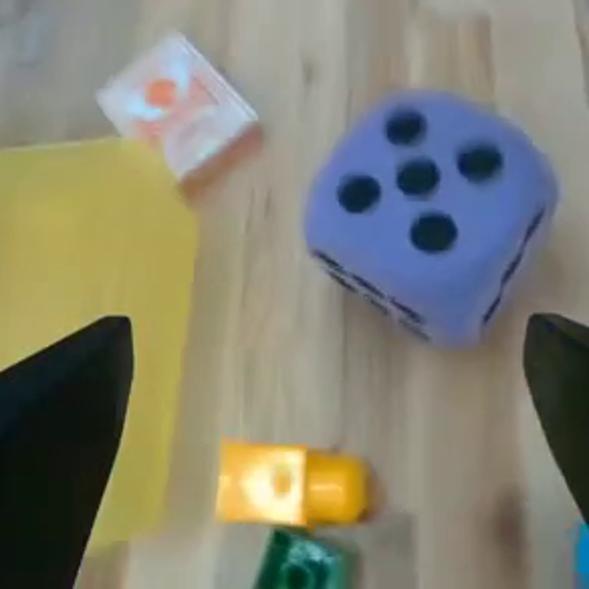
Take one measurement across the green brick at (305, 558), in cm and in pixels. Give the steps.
Real span ≈ 3.3 cm
Opposite edges: (265, 558), (345, 558)
Span in pixels = 345 - 265 = 80 px
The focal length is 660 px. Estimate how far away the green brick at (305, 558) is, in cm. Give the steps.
Depth = focal length × real span / span in pixels = 660 × 3.3 / 80 = 27.2 cm
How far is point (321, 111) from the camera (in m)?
0.368
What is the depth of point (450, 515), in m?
0.270
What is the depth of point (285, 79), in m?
0.384
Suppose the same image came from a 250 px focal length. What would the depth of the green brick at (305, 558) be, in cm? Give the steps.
Depth = focal length × real span / span in pixels = 250 × 3.3 / 80 = 10.3 cm
